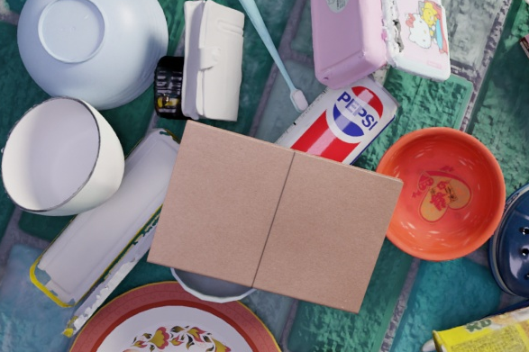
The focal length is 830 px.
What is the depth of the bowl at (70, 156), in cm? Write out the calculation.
Opposite edges: (1, 158), (124, 158)
Physical size ≈ 11.9 cm
Apparent size = 124 − 1 = 123 px
Depth = focal length × physical size ÷ apparent size = 830 × 11.9 ÷ 123 = 80.3 cm
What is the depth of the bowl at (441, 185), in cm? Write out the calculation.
Opposite edges: (441, 127), (441, 261)
Physical size ≈ 13.3 cm
Apparent size = 261 − 127 = 134 px
Depth = focal length × physical size ÷ apparent size = 830 × 13.3 ÷ 134 = 82.4 cm
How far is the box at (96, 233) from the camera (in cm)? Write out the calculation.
Opposite edges: (177, 142), (44, 293)
Physical size ≈ 19.8 cm
Apparent size = √((177 − 44)² + (293 − 142)²) = 201 px
Depth = focal length × physical size ÷ apparent size = 830 × 19.8 ÷ 201 = 81.8 cm
